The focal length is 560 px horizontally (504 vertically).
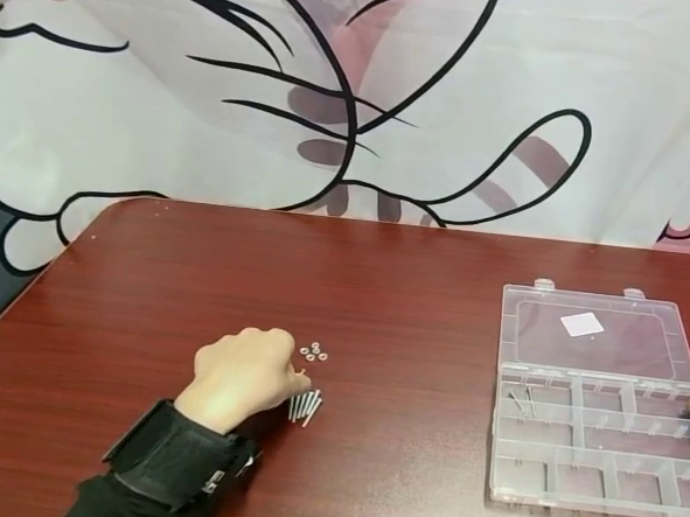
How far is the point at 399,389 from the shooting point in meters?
0.522

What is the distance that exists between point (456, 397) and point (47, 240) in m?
0.484

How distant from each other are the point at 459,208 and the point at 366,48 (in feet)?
0.758

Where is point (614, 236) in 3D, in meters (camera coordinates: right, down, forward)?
(0.332, -0.031, 0.642)

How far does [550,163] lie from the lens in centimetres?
58.9

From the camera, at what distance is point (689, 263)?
25.59 inches

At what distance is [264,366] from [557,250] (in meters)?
0.427

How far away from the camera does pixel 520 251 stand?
0.682 meters

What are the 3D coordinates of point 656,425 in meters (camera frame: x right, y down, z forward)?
(0.276, 0.166, 0.448)

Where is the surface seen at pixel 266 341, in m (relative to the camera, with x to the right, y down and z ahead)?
(-0.057, 0.070, 0.447)

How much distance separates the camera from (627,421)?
459 mm

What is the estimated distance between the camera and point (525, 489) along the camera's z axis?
0.436m

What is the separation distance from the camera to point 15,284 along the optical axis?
2.162ft

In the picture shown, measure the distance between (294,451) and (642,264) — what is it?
49.2cm

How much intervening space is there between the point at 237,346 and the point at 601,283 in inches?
17.45

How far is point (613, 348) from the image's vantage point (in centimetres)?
75.3

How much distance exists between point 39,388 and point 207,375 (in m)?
0.236

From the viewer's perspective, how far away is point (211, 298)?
656mm
